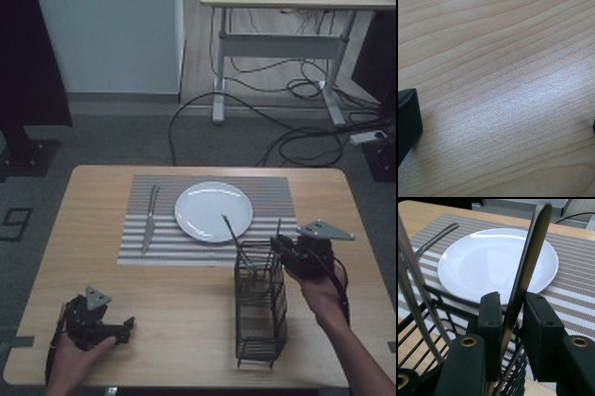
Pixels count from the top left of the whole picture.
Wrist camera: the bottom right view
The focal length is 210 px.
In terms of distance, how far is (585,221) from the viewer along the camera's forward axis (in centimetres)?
165.2

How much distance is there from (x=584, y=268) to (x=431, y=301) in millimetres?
281

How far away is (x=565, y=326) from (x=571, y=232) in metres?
0.24

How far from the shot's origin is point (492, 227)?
0.46 meters

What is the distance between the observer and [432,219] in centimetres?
51.3

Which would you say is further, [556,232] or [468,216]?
[468,216]

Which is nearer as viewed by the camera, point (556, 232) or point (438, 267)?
point (438, 267)

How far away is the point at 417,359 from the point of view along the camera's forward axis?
252 millimetres

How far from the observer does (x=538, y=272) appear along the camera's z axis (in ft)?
1.10

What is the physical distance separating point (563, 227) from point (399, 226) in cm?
37.8

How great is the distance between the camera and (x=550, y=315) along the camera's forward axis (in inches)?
3.14

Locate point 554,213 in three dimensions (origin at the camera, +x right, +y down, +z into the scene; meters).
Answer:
(0.499, -0.718, 1.755)

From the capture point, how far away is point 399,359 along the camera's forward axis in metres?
0.26

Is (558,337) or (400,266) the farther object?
(400,266)

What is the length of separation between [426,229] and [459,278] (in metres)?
0.21

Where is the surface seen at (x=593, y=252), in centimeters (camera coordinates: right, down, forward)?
(17.5, -8.2, 37.1)

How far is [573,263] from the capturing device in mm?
354

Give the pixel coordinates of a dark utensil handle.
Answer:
(527, 265)
